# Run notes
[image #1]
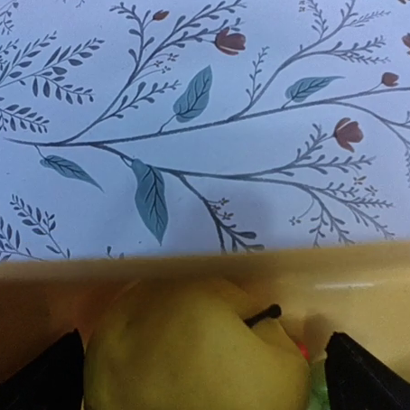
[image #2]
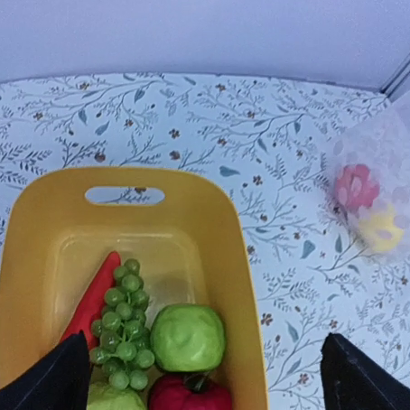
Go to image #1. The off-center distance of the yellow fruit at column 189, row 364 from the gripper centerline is 0.4 centimetres left.
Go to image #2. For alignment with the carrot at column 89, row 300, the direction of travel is left.
